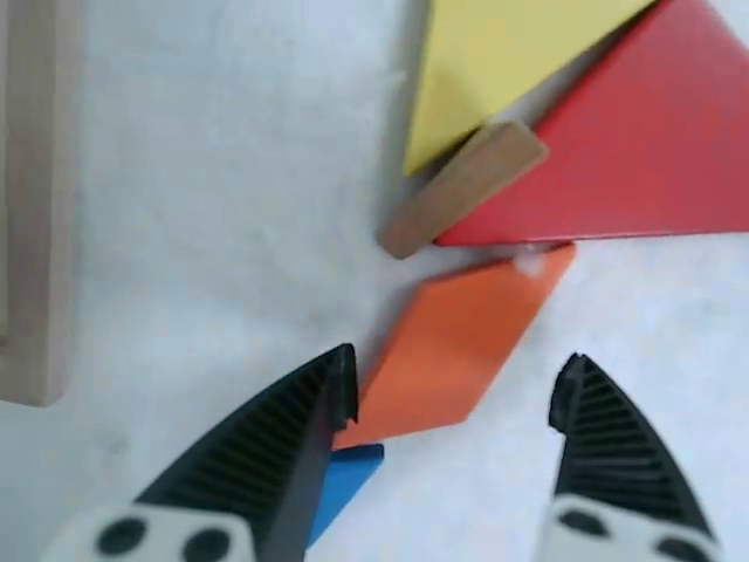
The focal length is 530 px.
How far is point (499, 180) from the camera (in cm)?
9.3
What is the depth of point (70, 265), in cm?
12.9
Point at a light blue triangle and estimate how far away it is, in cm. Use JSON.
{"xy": [341, 480], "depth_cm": 13.9}
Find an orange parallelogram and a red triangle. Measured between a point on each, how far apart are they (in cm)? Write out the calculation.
Orange parallelogram: at (457, 344), depth ≈ 12.8 cm
Red triangle: at (609, 164), depth ≈ 11.1 cm
Gap across the image ≈ 4.9 cm
Depth gap = 12.8 − 11.1 = 1.7 cm
Distance = √(gap across the image² + depth gap²) = √(4.9² + 1.7²) = 5.2 cm
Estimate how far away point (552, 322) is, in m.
0.132
